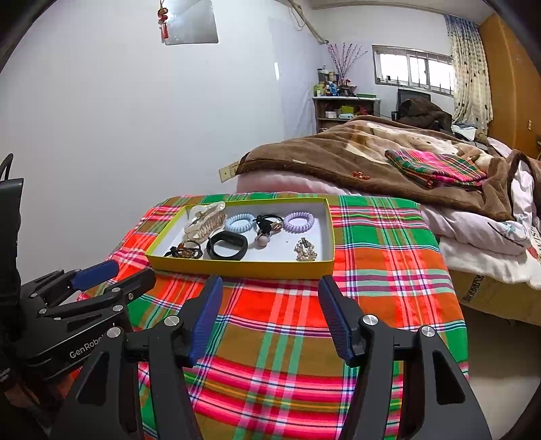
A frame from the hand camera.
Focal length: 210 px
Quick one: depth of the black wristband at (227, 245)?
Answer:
325 millimetres
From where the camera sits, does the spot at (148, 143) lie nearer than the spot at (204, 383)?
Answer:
no
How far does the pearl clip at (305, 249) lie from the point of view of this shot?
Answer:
292 millimetres
